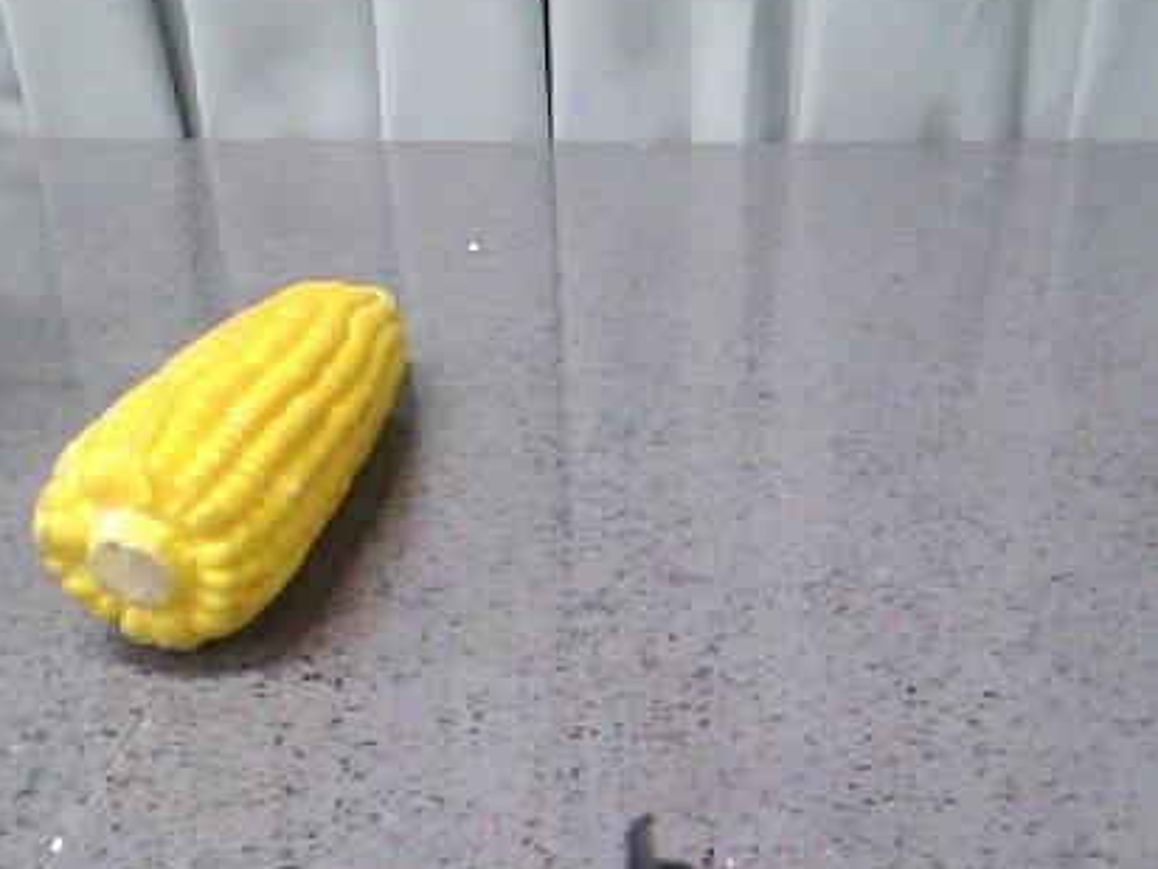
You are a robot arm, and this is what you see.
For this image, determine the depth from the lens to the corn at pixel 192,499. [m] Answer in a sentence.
The corn at pixel 192,499 appears at a camera distance of 0.270 m.
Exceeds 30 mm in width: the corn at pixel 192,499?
Yes.
